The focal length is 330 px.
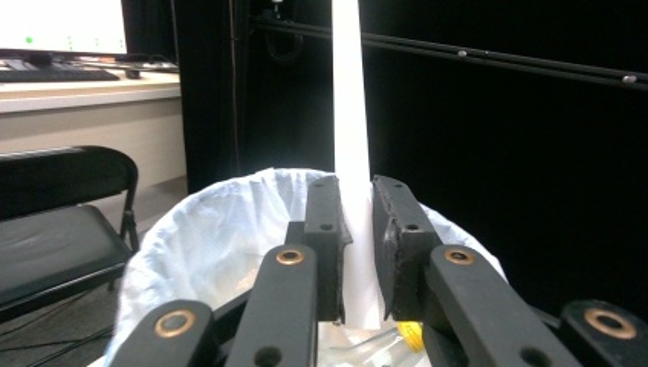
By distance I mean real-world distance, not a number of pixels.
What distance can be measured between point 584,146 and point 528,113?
176mm

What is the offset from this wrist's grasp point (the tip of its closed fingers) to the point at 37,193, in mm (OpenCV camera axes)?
(-628, 13, 595)

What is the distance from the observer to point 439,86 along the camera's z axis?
3.606 ft

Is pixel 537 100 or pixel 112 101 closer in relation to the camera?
pixel 537 100

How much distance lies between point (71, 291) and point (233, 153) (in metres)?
0.837

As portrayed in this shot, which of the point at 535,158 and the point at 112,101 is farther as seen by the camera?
the point at 112,101

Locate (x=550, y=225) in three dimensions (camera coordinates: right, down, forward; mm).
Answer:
(721, 133, 1047)

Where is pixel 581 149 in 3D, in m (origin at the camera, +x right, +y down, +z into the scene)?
(0.743, -0.100, 0.950)

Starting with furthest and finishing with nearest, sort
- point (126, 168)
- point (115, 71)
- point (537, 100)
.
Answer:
point (115, 71)
point (537, 100)
point (126, 168)

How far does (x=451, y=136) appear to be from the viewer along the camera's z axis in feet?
3.700

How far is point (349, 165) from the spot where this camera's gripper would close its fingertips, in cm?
1.4

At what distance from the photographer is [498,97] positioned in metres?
1.017

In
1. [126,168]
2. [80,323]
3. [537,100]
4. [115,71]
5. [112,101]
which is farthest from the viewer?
[115,71]

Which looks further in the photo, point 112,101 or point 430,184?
point 112,101

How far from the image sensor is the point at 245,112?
156.7cm

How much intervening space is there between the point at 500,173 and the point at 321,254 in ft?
3.799

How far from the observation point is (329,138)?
4.578 feet

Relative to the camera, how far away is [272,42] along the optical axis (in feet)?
4.644

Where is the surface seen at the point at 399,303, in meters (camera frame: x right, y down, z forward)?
(0.019, 0.030, 0.083)

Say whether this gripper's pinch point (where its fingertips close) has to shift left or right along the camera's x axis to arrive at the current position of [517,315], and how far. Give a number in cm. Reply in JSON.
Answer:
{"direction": "right", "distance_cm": 2.3}

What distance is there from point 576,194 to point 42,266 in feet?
4.889

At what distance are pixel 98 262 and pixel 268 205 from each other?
81.8 cm

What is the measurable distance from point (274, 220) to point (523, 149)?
0.978 m

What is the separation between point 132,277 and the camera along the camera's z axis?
18.2cm

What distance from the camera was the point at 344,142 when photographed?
0.123 metres

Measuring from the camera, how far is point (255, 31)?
4.627 feet

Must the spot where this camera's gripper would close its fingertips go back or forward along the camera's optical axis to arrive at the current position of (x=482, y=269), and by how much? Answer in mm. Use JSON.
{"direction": "back", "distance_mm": 47}
